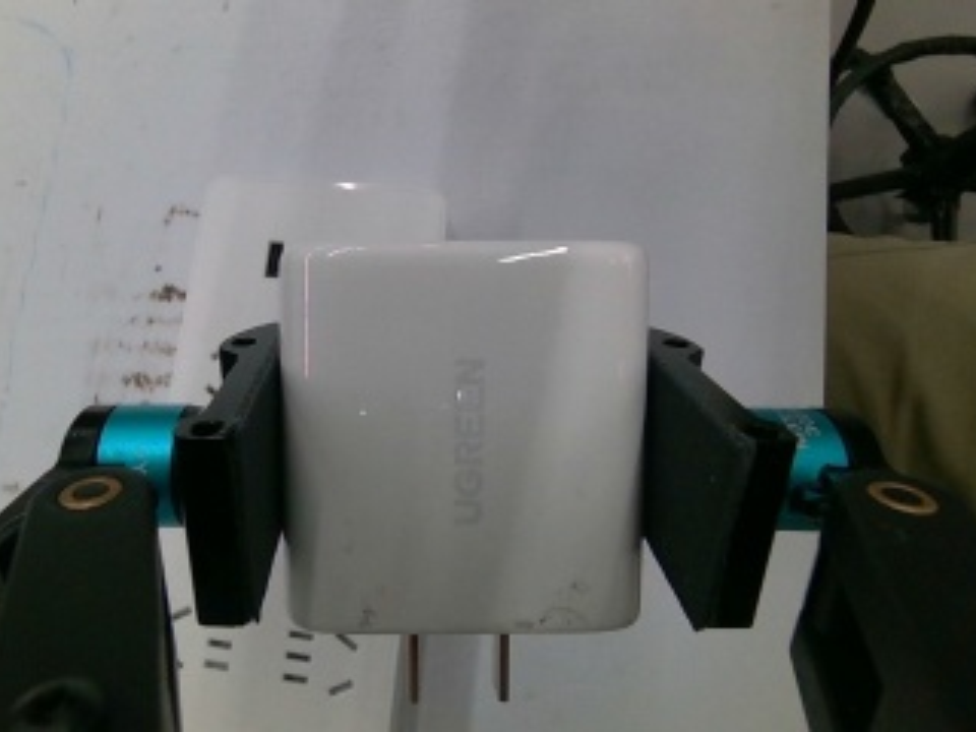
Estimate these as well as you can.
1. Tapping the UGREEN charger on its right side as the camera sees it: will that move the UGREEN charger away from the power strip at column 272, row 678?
No.
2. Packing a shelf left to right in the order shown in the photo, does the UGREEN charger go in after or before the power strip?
After.
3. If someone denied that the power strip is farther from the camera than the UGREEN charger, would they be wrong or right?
Wrong.
